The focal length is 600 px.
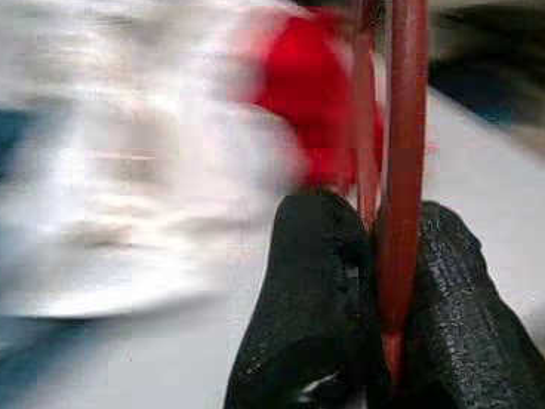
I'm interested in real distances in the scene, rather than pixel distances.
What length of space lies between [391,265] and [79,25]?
16.93 inches

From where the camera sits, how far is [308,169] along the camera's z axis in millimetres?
337

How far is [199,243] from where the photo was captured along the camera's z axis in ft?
1.050

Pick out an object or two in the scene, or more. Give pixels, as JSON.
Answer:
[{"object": "red hanger", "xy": [403, 83]}]

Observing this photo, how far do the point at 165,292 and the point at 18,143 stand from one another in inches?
6.08

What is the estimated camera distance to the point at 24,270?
0.287m

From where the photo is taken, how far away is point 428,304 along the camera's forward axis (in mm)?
65

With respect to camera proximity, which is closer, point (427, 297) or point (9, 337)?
point (427, 297)

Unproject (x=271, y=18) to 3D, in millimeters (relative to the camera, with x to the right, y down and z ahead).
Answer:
(0, -116, 371)

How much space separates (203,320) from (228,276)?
0.031m

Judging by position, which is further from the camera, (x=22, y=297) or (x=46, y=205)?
(x=46, y=205)

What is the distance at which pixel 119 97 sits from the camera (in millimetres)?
368

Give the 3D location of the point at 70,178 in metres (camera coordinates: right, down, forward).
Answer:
(-0.107, -0.014, 0.328)

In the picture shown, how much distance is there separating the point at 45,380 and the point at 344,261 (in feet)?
0.699

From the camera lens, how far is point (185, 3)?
0.404 metres

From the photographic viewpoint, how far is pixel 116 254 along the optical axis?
12.18 inches

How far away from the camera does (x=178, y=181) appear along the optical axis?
0.316 meters

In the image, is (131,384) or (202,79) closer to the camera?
(131,384)
